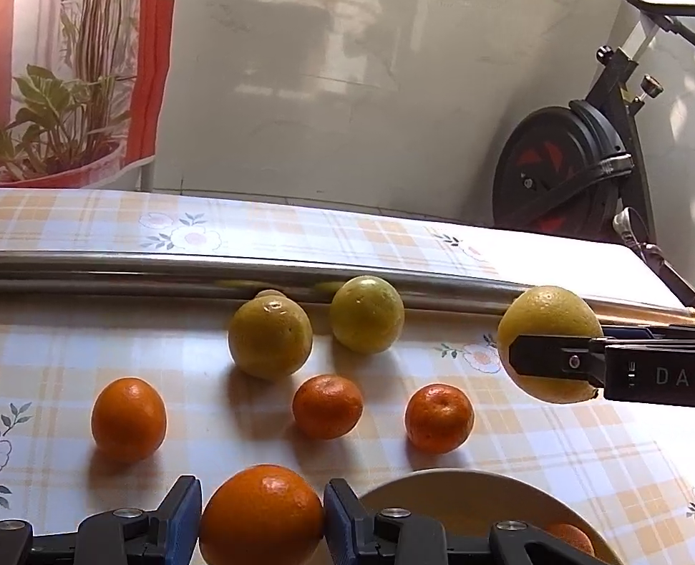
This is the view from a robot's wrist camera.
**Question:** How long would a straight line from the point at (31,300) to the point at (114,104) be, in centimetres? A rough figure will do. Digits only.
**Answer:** 80

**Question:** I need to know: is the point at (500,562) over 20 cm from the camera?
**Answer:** Nope

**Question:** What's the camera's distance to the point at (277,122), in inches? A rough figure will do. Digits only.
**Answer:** 55

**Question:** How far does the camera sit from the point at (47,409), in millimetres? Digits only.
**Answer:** 234

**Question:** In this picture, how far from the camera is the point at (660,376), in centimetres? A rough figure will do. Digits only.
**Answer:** 16

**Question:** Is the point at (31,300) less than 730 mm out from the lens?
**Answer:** Yep

